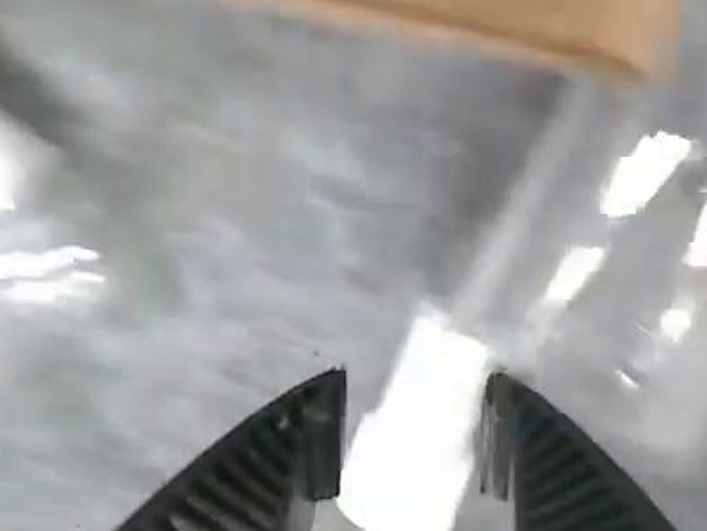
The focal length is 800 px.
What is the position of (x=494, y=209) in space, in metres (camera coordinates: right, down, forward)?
(0.025, -0.010, 0.143)

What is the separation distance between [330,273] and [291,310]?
11mm

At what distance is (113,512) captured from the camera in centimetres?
17.2

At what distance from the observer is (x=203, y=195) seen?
14.9 cm

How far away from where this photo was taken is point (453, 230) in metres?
0.145

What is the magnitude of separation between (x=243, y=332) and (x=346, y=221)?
0.030 metres

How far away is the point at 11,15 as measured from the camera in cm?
14.3

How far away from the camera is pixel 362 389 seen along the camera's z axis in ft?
0.517

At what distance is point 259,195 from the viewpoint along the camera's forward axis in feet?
0.484

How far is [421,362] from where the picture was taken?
0.500 feet

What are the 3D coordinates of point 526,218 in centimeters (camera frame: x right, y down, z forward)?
(3.1, -0.9, 14.3)

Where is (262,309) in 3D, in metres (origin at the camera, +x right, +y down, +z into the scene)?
(-0.017, 0.008, 0.154)

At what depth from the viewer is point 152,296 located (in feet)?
0.513

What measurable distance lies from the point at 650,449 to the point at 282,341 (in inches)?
2.99

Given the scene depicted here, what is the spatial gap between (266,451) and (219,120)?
0.061 metres

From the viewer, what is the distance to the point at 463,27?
133 millimetres

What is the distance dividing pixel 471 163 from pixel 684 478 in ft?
0.255

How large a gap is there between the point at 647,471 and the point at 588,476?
0.188ft
